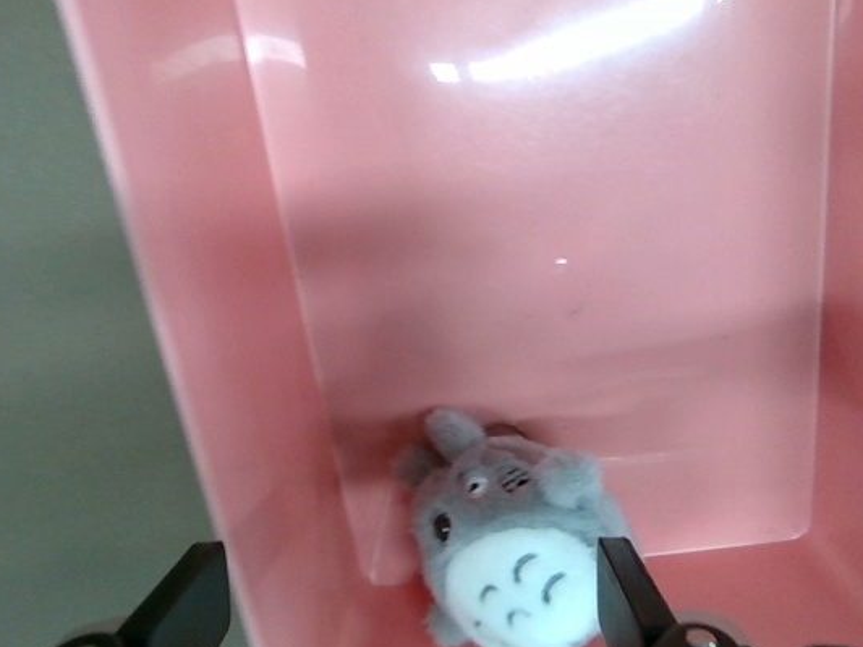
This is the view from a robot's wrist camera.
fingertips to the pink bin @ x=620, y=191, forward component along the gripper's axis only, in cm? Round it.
10 centimeters from the fingertips.
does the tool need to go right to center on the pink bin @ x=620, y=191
yep
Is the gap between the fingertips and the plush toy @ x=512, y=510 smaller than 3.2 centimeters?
nope
